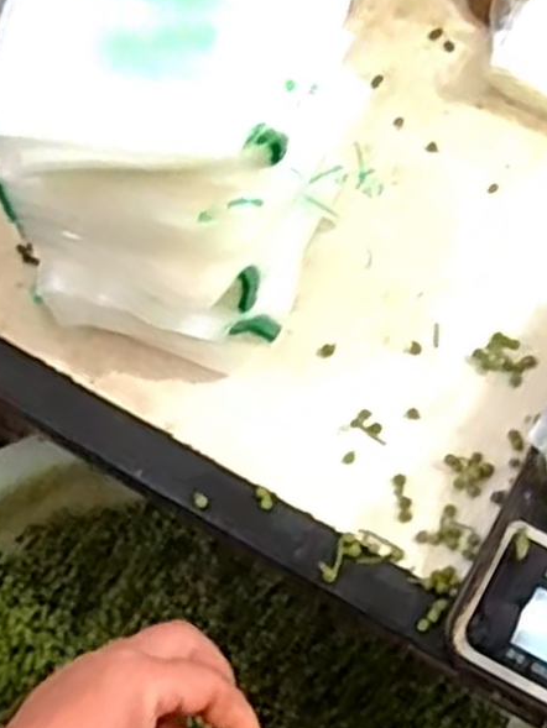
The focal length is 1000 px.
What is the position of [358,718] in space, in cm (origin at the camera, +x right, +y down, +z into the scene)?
(4.6, 19.3, 53.4)

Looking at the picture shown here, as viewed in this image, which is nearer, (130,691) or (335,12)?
(130,691)

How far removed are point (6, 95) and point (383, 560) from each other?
0.241 metres

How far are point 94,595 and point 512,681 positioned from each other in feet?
0.857

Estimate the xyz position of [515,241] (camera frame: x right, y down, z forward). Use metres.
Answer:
(0.126, -0.064, 0.517)

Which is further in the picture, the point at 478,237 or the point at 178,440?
the point at 478,237

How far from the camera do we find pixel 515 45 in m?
0.545

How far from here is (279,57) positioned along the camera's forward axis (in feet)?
1.344

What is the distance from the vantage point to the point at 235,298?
43.4cm

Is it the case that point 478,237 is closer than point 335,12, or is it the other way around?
point 335,12

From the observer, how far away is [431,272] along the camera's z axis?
1.662 ft

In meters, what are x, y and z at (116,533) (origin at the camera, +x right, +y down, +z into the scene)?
(-0.091, 0.099, 0.578)

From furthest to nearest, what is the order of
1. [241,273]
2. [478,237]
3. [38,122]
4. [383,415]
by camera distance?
[478,237] → [383,415] → [241,273] → [38,122]

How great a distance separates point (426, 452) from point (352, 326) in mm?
75

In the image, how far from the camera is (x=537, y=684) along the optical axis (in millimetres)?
395

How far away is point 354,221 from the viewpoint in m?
0.518

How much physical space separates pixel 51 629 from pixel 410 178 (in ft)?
1.034

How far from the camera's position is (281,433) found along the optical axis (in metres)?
0.459

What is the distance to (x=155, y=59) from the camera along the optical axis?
1.285 ft

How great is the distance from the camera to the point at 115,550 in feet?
1.878

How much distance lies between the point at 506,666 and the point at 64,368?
0.242 metres

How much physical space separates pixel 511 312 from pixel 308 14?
0.174 metres

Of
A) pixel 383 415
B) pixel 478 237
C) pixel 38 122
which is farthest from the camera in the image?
pixel 478 237
